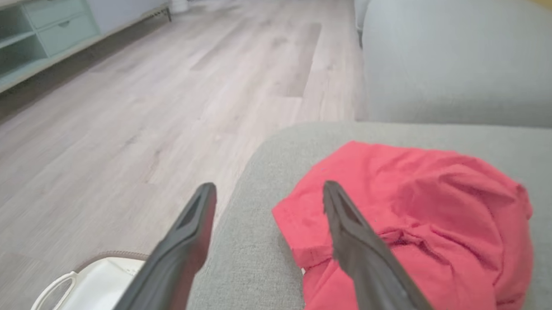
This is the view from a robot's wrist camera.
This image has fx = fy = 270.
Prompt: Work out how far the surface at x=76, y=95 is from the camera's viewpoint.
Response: About 151.5 cm

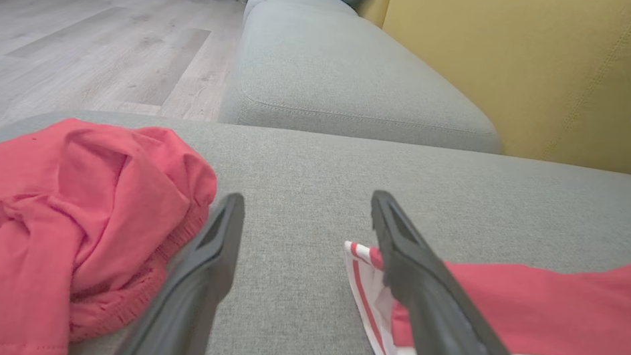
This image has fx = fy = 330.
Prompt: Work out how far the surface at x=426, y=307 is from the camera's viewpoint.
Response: About 7.0 cm

